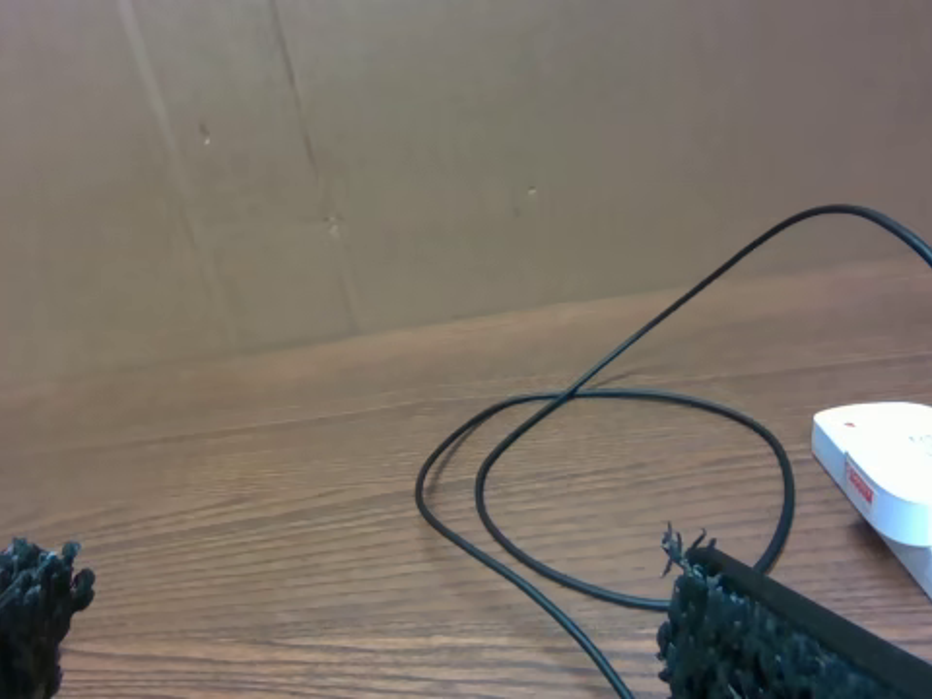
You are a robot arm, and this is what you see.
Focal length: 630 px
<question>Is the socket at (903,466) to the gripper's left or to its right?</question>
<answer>Right</answer>
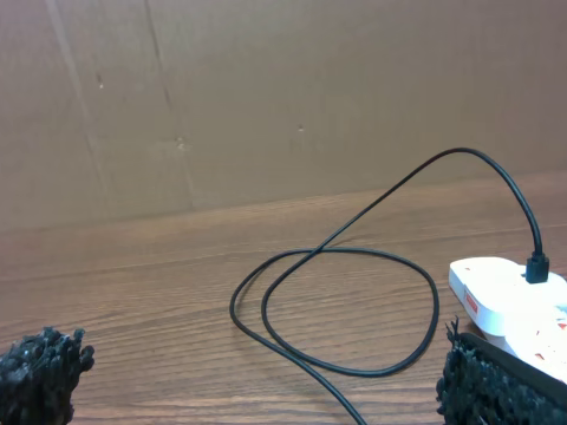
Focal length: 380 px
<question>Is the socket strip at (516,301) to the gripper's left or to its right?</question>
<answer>Right</answer>
